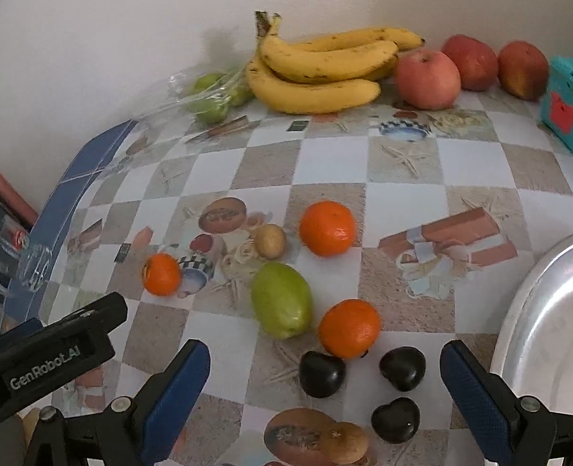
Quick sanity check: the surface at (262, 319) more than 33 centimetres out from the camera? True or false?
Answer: False
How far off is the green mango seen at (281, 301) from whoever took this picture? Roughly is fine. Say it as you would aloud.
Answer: Seventeen centimetres
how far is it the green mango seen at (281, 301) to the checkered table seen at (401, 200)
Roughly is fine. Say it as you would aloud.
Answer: Thirteen centimetres
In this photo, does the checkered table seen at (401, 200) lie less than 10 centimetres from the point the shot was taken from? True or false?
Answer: False
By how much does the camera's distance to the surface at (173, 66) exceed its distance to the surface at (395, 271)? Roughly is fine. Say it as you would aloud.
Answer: Twenty-six centimetres
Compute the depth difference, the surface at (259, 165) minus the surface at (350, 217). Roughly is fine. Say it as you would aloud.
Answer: Ten centimetres
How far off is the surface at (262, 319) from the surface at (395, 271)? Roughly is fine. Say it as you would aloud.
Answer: Ten centimetres
